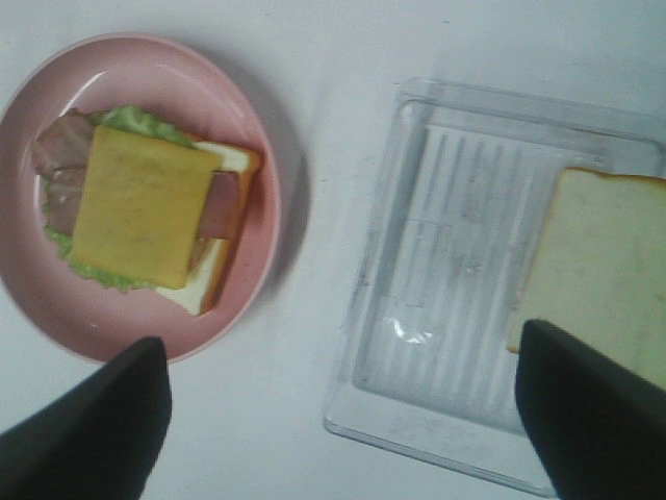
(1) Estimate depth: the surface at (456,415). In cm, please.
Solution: 33 cm
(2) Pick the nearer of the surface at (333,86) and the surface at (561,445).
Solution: the surface at (561,445)
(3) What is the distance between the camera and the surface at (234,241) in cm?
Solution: 34 cm
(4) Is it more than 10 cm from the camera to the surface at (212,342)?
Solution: yes
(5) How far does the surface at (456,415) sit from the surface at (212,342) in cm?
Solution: 16 cm
